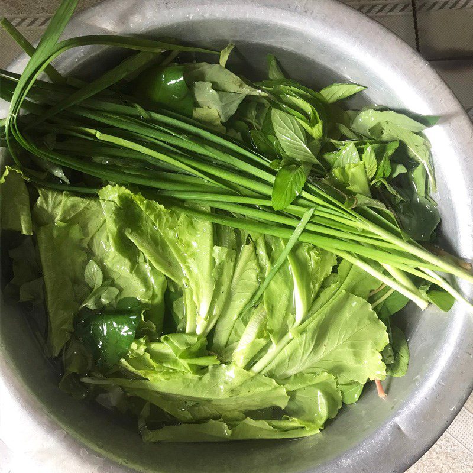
<question>Distance of the basil leaf seen at 384,117 from the lens? (in m)</question>
<answer>0.544 m</answer>
<question>Next, the distance between the basil leaf seen at 384,117 and the green lettuce leaf seen at 212,388. (in m)</question>
<answer>0.259 m</answer>
<question>how far apart the spot at pixel 97,220 and the dark green leaf seen at 219,78
(in m)</question>
<answer>0.151 m</answer>
<question>Along the viewing direction, how far away is the green lettuce leaf seen at 212,388? (in m)</question>
<answer>0.541 m</answer>
<question>So how far away from us is the dark green leaf seen at 219,78 in this picture? (in m)</question>
<answer>0.546 m</answer>
<question>How much distance lies between the spot at pixel 193,26 and the herb leaf seen at 292,137, point to point? (in m)</question>
<answer>0.116 m</answer>
<question>Judging from the image, how far is the spot at pixel 36,18 from the spot at pixel 138,218? (in m)</question>
<answer>0.260 m</answer>
<question>Distance of the herb leaf seen at 292,137 from the lens? (in m)</question>
<answer>0.534 m</answer>
